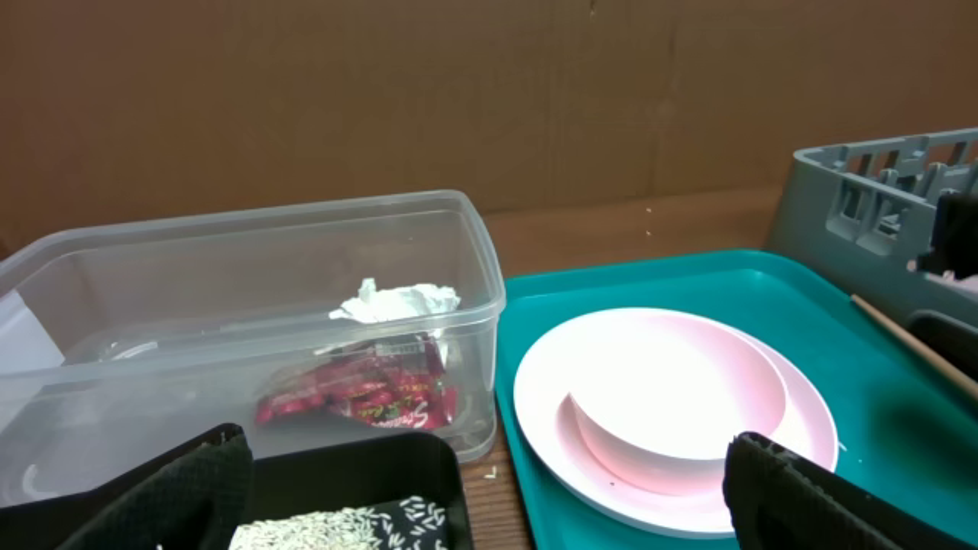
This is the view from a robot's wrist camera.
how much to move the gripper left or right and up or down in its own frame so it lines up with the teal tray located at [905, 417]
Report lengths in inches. Right 10.4 in, then down 5.8 in.
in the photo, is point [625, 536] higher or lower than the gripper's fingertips Lower.
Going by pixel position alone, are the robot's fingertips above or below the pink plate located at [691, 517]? Above.
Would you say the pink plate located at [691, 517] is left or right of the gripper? Right.
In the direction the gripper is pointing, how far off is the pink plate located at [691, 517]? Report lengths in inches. Approx. 3.9 in.
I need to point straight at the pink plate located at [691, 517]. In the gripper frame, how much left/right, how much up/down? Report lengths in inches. Right 4.0 in, then down 5.7 in.
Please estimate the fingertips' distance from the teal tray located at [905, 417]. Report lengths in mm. Approx. 348 mm.
